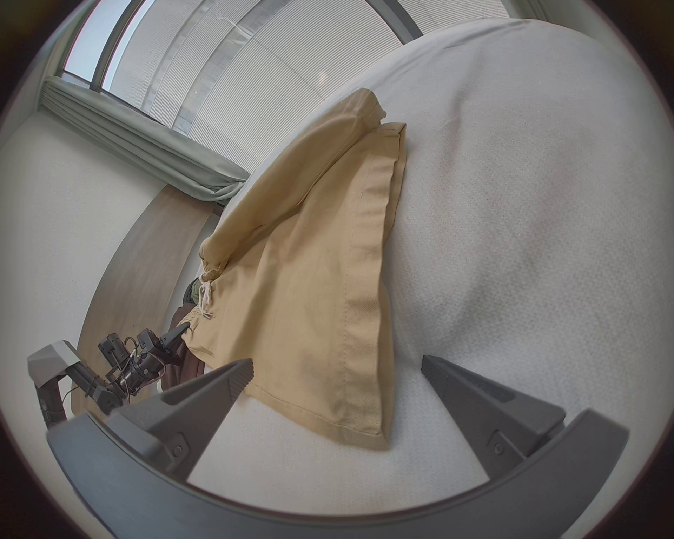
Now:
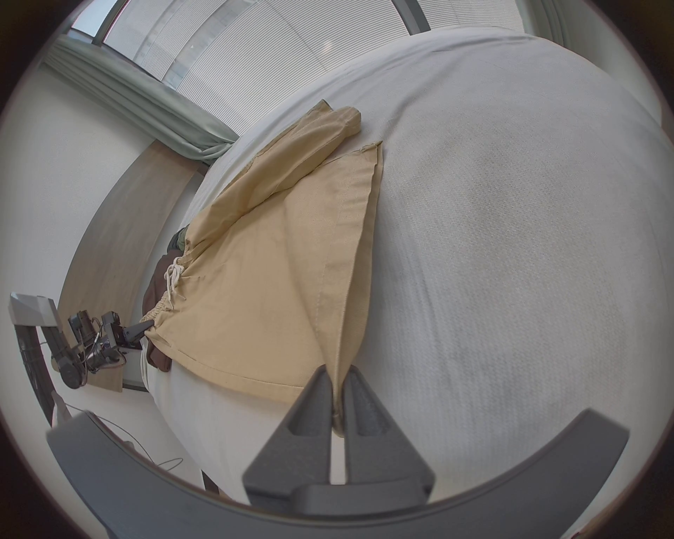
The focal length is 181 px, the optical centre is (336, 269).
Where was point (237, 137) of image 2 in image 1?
[248, 175]
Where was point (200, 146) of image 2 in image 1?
[212, 187]
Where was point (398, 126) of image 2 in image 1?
[467, 127]
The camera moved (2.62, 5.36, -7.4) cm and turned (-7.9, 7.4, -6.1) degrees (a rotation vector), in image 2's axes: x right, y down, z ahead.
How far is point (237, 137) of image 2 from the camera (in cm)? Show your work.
Same point in image 1: (248, 175)
Lens distortion: too large to triangulate
Depth by eye ≈ 98.7 cm
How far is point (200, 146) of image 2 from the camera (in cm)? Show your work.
Same point in image 1: (212, 187)
Lens distortion: too large to triangulate
Depth by eye ≈ 88.3 cm
